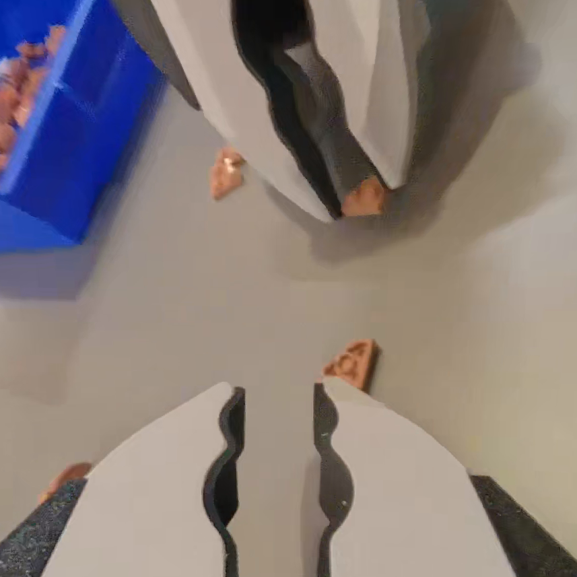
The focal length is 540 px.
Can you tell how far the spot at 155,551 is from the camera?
The camera depth at the spot at 155,551 is 7.2 centimeters.
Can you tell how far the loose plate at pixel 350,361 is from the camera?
The camera depth at the loose plate at pixel 350,361 is 17.1 centimeters.
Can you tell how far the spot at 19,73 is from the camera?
The camera depth at the spot at 19,73 is 48.1 centimeters.
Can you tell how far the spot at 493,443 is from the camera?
The camera depth at the spot at 493,443 is 13.5 centimeters.
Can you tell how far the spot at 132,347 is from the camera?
The camera depth at the spot at 132,347 is 24.3 centimeters.
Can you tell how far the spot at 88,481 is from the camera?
The camera depth at the spot at 88,481 is 8.8 centimeters.
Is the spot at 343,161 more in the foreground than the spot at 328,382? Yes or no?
no
